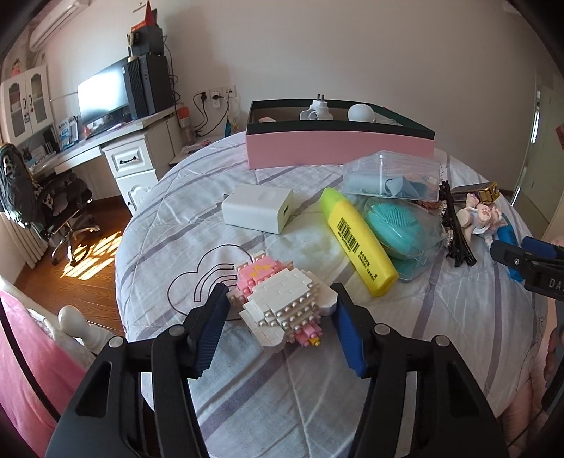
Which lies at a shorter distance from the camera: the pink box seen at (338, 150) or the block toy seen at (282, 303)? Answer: block toy
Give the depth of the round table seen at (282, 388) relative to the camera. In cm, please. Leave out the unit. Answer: 8.3
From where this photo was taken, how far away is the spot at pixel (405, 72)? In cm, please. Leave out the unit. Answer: 102.4
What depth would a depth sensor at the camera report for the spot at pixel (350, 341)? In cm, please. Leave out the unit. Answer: 7.5
